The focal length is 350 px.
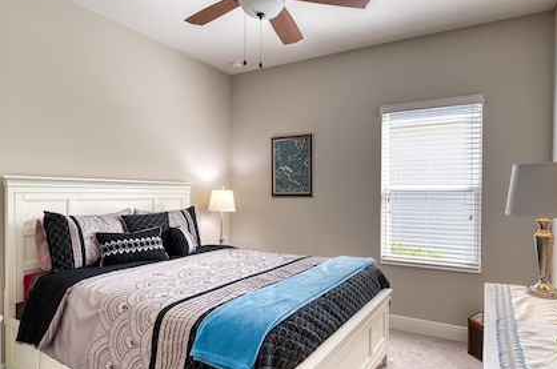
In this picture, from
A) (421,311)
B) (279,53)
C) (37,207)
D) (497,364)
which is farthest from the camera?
(279,53)

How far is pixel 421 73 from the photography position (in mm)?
3380

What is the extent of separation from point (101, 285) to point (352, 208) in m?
2.49

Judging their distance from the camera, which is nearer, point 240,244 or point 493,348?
point 493,348

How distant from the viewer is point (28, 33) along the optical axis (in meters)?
2.81

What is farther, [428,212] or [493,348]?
[428,212]

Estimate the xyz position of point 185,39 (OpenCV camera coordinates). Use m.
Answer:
(-0.93, -1.47, 3.68)

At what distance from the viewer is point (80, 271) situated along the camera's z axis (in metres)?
2.37

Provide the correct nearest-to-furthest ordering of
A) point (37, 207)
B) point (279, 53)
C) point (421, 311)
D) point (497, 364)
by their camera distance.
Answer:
point (497, 364) → point (37, 207) → point (421, 311) → point (279, 53)

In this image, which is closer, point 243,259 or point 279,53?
point 243,259

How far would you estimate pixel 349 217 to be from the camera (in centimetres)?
374

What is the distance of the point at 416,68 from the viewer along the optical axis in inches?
134

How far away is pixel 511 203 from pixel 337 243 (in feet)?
7.33

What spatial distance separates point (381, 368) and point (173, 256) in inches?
75.9

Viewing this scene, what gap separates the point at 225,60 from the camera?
4.18m

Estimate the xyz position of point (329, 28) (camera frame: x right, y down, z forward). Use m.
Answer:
(0.49, -1.46, 3.32)

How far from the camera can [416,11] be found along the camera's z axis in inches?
116

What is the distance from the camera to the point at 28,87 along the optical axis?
2.80 metres

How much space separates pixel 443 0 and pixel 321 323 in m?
2.65

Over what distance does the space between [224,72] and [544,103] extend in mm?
3497

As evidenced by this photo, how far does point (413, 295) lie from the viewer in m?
3.35

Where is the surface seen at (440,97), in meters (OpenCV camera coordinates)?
(1.54, -0.81, 3.26)

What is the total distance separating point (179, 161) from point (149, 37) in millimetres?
1286
